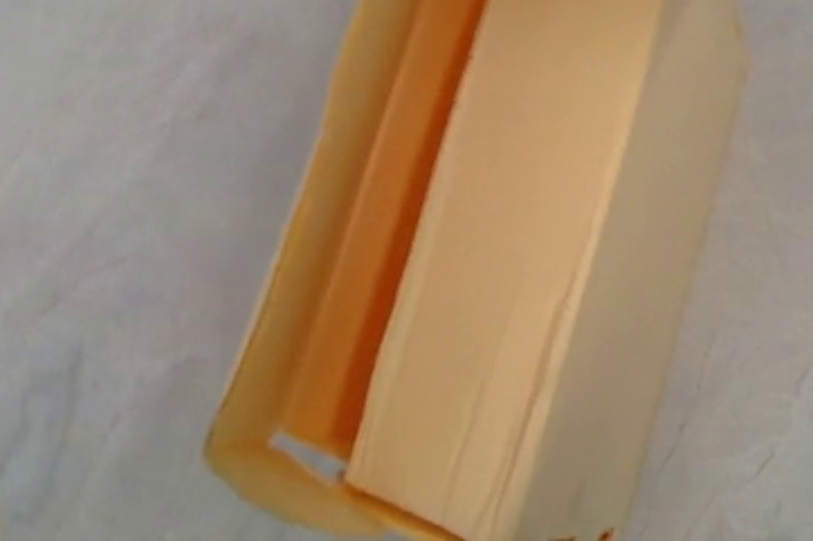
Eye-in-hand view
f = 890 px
The lateral offset of the orange paper box located at (504, 209) from the gripper fingertips is 0.6 in to the right.
The forward offset of the orange paper box located at (504, 209) from the gripper's fingertips along the gripper's pointing direction is 3.5 in.
